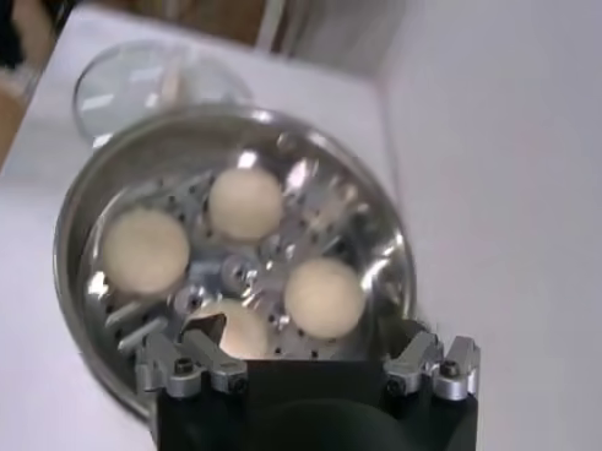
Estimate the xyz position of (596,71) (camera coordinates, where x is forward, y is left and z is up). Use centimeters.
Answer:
(40.5, -29.0, 15.1)

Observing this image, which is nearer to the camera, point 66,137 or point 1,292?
point 1,292

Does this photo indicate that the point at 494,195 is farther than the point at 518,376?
Yes

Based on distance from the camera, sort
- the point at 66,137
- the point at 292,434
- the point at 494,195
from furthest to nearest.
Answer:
1. the point at 66,137
2. the point at 494,195
3. the point at 292,434

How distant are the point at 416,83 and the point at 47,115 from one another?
1.988 feet

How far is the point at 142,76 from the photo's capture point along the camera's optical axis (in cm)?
66.5

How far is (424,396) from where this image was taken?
0.15 meters

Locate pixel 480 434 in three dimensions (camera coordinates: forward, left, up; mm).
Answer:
(461, -203, -238)

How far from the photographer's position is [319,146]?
410 mm

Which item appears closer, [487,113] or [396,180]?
[487,113]

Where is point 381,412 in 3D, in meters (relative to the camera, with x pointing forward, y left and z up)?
(0.138, -0.028, -0.064)

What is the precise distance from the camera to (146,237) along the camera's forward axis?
13.04 inches

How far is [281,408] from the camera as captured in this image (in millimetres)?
136

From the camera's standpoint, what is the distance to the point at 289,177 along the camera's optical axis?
17.09 inches

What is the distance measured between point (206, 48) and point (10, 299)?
1.783ft

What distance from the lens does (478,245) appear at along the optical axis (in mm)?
513

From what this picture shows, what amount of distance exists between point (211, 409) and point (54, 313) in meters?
0.40

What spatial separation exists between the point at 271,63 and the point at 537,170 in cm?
53.5

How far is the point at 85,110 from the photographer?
1.953 feet

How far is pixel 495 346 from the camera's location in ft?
1.51

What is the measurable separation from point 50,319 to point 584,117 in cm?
60.4

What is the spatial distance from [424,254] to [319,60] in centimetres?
94.1

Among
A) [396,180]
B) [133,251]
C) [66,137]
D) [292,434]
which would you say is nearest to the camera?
[292,434]
